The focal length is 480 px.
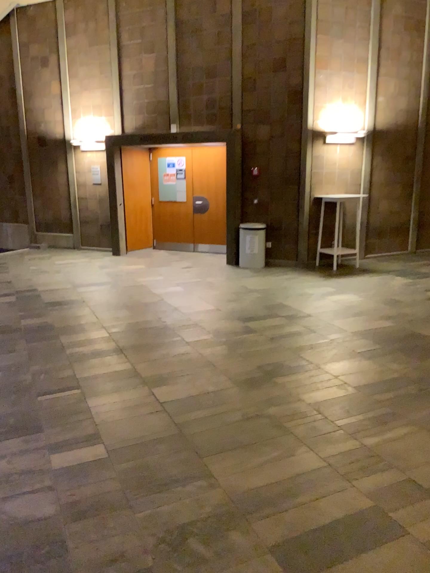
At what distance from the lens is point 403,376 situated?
12.0 feet

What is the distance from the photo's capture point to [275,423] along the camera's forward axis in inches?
118

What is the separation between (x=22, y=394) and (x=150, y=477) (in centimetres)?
143

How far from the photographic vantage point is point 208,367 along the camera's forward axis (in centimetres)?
389

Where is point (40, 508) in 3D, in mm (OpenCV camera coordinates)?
(-816, 1071, 2236)

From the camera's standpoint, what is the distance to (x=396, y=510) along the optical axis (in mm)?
2201

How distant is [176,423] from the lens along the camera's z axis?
3008mm

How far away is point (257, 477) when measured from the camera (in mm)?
2457

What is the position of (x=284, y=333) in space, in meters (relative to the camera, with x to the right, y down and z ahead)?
(0.68, 0.52, 4.63)

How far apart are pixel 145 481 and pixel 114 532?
37 cm

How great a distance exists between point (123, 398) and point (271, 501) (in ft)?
4.67

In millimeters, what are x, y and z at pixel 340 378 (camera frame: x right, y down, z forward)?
(965, 750, 3637)

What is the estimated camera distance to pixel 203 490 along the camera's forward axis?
2.36m

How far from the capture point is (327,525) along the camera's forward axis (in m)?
2.11

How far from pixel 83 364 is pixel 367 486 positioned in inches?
96.0

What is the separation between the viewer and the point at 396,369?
379 centimetres

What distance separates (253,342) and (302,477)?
6.63 ft
